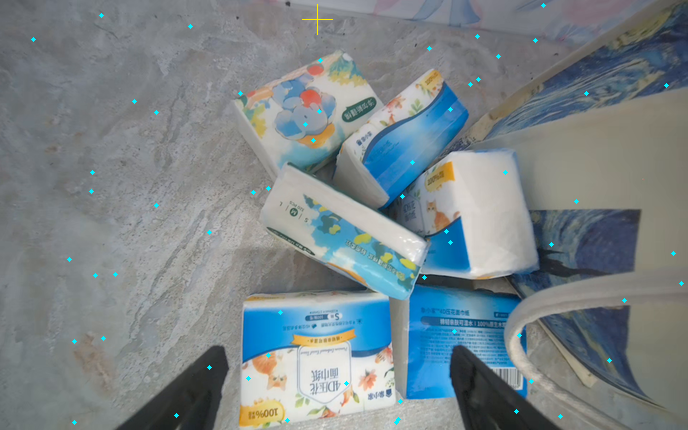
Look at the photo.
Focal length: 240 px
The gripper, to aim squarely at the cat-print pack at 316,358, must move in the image down.
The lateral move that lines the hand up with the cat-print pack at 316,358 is 0.02 m to the left.
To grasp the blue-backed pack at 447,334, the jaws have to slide right.
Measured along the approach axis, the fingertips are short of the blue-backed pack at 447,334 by 0.09 m.
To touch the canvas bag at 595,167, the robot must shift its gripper 0.17 m to the right, 0.04 m up and 0.10 m forward.
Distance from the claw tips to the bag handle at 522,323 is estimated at 0.17 m.
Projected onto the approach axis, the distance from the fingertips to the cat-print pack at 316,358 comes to 0.07 m.
